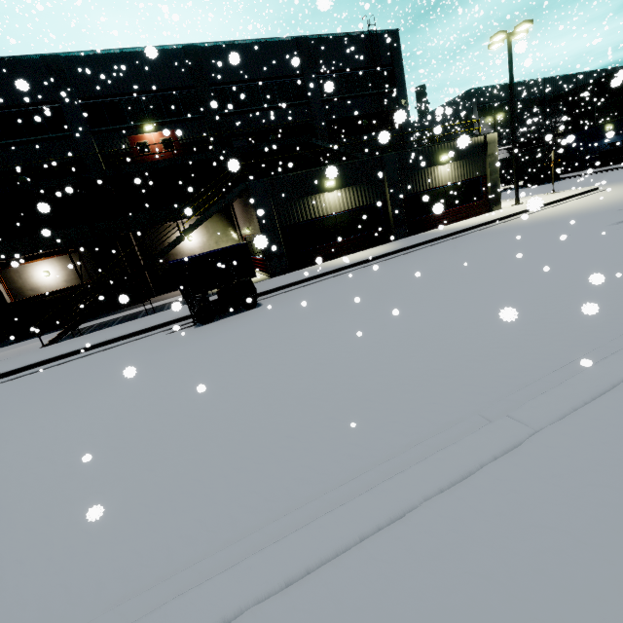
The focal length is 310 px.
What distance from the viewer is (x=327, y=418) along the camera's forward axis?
14.8 ft

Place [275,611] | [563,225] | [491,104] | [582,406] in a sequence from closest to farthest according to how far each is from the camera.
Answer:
[275,611]
[582,406]
[563,225]
[491,104]

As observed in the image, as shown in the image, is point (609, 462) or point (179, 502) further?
point (179, 502)

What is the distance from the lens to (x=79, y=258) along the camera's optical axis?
20.2 m

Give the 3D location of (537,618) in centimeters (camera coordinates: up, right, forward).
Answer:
(-180, 133, 183)

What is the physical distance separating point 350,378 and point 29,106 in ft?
83.0

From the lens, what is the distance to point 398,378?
507 centimetres

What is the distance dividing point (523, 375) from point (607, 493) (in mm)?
2192

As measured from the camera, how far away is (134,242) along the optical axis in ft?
70.4

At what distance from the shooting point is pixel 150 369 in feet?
27.6

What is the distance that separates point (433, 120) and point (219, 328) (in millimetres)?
60917

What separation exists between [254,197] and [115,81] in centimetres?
1321

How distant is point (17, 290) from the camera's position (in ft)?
64.7

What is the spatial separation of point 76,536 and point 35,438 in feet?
12.4

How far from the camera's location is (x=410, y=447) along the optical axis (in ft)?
12.0

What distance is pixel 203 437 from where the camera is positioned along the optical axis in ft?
15.8

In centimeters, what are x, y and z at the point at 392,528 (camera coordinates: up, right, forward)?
(-176, 66, 254)

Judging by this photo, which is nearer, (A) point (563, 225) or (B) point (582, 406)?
(B) point (582, 406)

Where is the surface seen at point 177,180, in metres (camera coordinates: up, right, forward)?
(9.12, -9.33, 21.70)

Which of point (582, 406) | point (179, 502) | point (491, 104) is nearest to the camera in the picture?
point (582, 406)

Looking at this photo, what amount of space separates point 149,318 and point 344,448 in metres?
12.8

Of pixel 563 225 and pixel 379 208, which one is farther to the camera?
pixel 379 208

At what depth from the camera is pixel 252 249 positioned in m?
22.2
